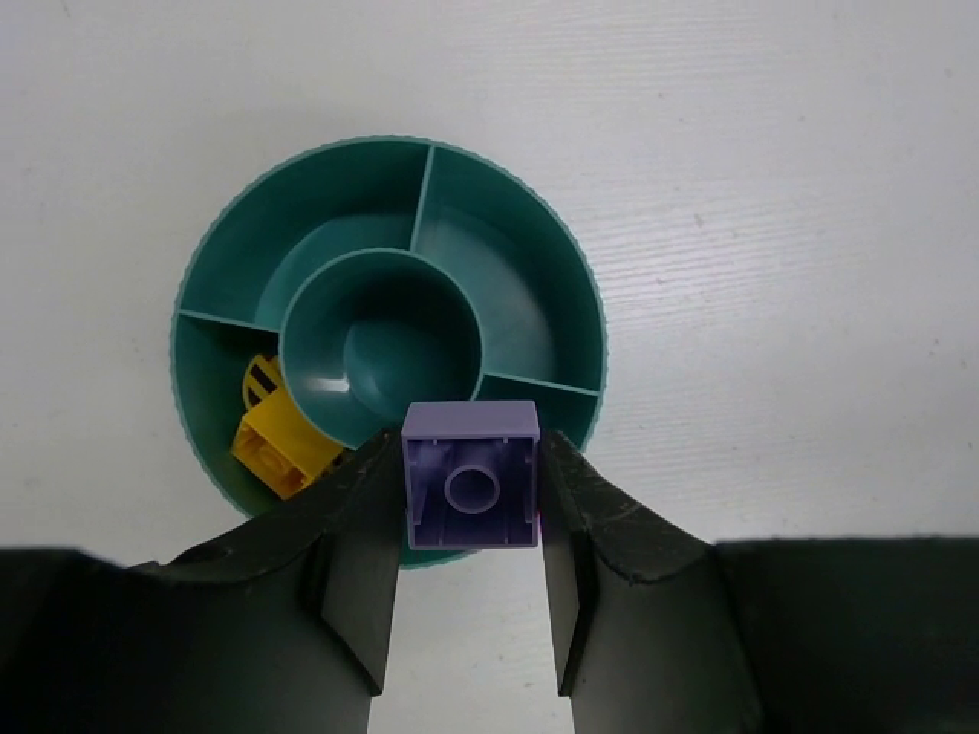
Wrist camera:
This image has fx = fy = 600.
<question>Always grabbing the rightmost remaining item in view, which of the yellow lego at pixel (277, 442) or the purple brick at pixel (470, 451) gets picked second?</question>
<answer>The yellow lego</answer>
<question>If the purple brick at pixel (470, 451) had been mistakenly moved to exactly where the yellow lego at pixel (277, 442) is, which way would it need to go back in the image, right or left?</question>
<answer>Right</answer>
